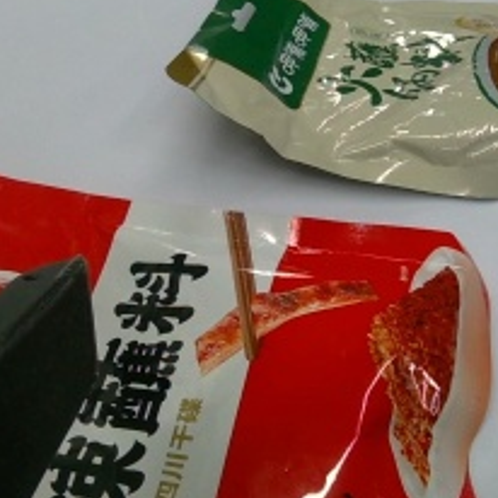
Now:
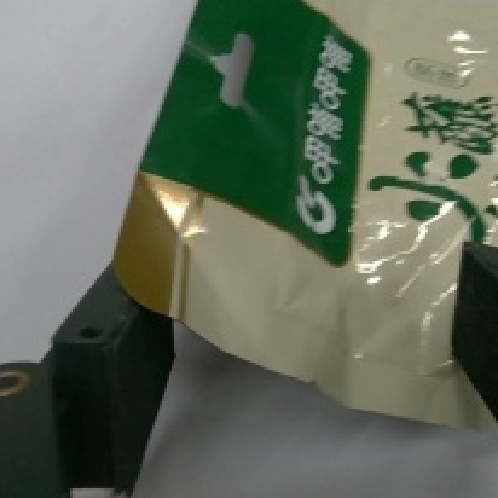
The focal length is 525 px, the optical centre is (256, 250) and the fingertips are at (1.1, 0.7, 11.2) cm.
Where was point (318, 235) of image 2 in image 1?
[280, 93]
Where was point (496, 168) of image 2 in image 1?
[393, 73]
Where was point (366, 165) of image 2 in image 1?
[317, 72]
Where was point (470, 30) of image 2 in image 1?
[396, 14]
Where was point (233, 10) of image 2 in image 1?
out of view
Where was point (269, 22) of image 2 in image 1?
[266, 1]
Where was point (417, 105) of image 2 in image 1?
[353, 46]
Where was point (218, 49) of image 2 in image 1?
[234, 7]
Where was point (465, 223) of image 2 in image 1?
[368, 94]
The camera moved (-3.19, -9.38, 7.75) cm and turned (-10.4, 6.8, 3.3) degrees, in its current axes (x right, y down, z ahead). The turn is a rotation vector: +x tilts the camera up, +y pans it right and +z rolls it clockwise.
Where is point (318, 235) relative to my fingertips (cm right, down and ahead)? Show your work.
Match in image 1: (280, 93)
Lens distortion: small
With the camera's turn undone = (280, 93) rotated by (10.4, -6.8, -3.3) degrees = (204, -18)
Parallax in y = -18 - 235 = -253 px
Pixels from centre = -18 - 250 = -268 px
Depth = (focal length * move down - pixels from centre * move ahead) / parallax = (525 * (-9.38) - (-268) * 7.75) / (-253) = (-4924.5 - (-2077)) / (-253) = -2847.5 / (-253) = 11.3 cm
Right of the camera = (x - centre x) * depth / focal length = (318 - 256) * 11.3 / 525 = 1.3 cm
Down from the camera = (y - centre y) * depth / focal length = (235 - 250) * 11.3 / 525 = -0.3 cm
Offset = (right, down, depth) - fingertips = (1.3, -0.3, 11.3) - (1.1, 0.7, 11.2) = (0.2, -1.0, 0.1) cm
Between the fingers? yes
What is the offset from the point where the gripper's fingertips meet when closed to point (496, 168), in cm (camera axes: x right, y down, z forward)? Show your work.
Match in image 1: (393, 73)
Lens distortion: small
With the camera's turn undone = (393, 73) rotated by (10.4, -6.8, -3.3) degrees = (323, -42)
Parallax in y = -42 - 168 = -210 px
Pixels from centre = -42 - 250 = -292 px
Depth = (focal length * move down - pixels from centre * move ahead) / parallax = (525 * (-9.38) - (-292) * 7.75) / (-210) = (-4924.5 - (-2263)) / (-210) = -2661.5 / (-210) = 12.7 cm
Right of the camera = (x - centre x) * depth / focal length = (496 - 256) * 12.7 / 525 = 5.8 cm
Down from the camera = (y - centre y) * depth / focal length = (168 - 250) * 12.7 / 525 = -2.0 cm
Offset = (right, down, depth) - fingertips = (5.8, -2.0, 12.7) - (1.1, 0.7, 11.2) = (4.7, -2.7, 1.5) cm
Between the fingers? no
